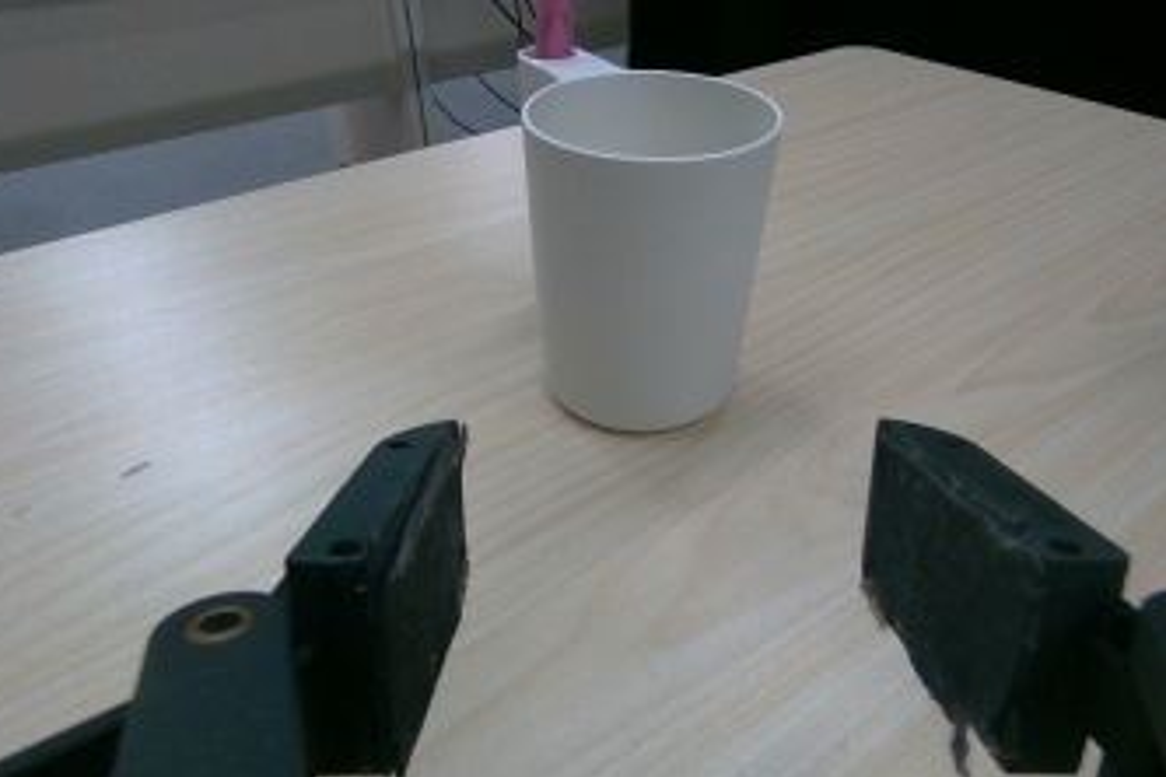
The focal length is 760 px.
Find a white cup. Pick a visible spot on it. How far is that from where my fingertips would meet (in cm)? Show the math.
Where the fingertips would meet: pixel (670, 471), depth ≈ 11.4 cm
White cup: pixel (649, 246), depth ≈ 20.5 cm
Ahead = object depth - fingertip depth = 20.5 - 11.4 = 9.1 cm
Right of the fingertips ≈ 0.2 cm
Down from the fingertips ≈ -5.5 cm
Distance = √(ahead² + right² + down²) = √(9.1² + 0.2² + (-5.5)²) = 10.6 cm
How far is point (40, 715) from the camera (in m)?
0.180
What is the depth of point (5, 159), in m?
1.262
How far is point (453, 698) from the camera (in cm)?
18.3
